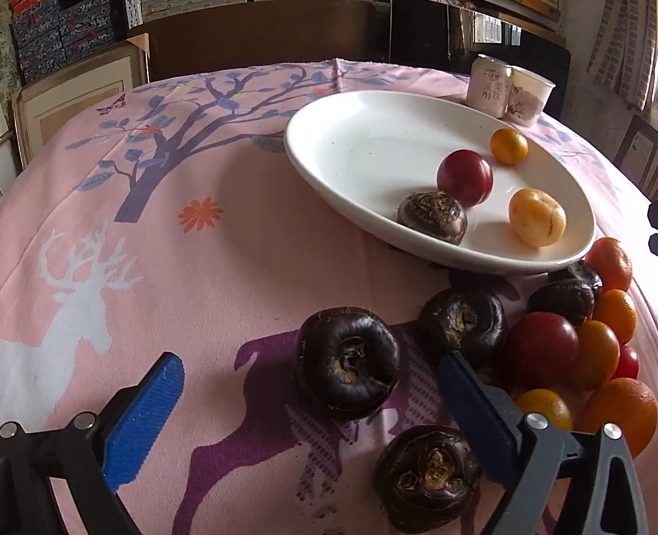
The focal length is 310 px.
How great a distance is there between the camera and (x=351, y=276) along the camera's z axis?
17.0 centimetres

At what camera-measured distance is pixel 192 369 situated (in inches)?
5.06

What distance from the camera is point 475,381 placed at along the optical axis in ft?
0.286

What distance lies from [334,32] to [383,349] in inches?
45.79

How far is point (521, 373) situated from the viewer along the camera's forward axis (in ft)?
0.385

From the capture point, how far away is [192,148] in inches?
10.28

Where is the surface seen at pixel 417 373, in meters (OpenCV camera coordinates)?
(0.041, 0.049, 0.135)

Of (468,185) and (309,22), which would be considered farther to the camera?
(309,22)

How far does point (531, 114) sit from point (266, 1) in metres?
0.946

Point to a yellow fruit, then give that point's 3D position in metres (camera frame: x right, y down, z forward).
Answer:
[537, 217], at (0.129, -0.031, 0.161)

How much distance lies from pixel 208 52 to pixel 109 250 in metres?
1.036

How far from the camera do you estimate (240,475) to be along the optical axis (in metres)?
0.100

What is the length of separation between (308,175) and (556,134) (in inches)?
17.67

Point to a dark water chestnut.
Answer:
(432,217)

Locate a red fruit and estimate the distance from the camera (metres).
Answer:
[464, 177], 0.185 metres

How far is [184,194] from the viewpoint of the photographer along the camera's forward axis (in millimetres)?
213

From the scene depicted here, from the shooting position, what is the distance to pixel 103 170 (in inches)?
9.36

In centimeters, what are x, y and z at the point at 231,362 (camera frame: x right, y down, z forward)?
(-4.4, 4.3, 13.3)

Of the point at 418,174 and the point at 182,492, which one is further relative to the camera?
the point at 418,174

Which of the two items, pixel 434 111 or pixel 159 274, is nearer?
pixel 159 274
